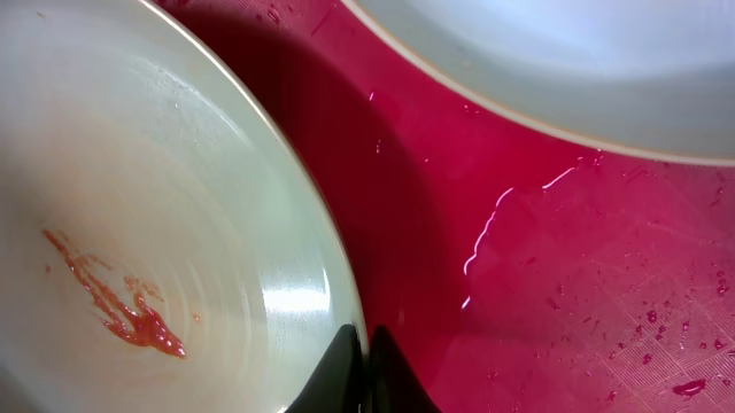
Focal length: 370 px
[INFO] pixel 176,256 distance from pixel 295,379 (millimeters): 50
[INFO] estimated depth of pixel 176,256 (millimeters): 109
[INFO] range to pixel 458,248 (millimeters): 97
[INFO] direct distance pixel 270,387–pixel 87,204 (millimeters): 78
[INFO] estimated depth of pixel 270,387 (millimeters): 111
